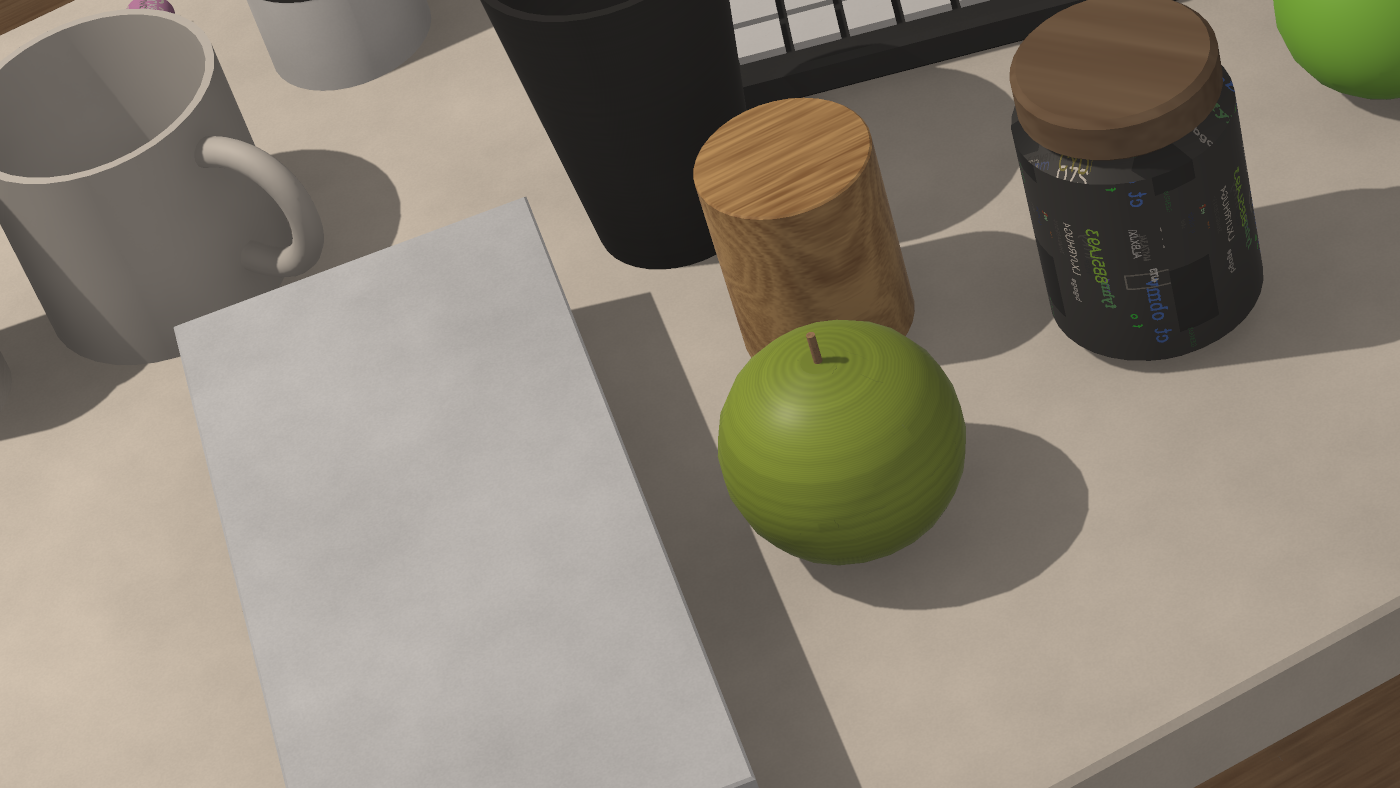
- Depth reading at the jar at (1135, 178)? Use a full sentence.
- Measured from the camera, the jar at (1135, 178) is 91.7 cm away.
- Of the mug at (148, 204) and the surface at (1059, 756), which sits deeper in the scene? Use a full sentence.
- Given the mug at (148, 204) and the surface at (1059, 756), the farther one from the lens is the mug at (148, 204).
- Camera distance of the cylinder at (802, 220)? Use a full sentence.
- From where the picture was taken, the cylinder at (802, 220) is about 95.5 cm away.
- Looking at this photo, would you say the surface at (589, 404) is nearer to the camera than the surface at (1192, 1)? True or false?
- true
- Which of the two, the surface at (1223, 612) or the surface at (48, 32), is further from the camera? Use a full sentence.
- When the surface at (1223, 612) and the surface at (48, 32) are compared by camera distance, the farther is the surface at (48, 32).
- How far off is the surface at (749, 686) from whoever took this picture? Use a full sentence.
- Seen from the camera, the surface at (749, 686) lies at a depth of 91.9 cm.
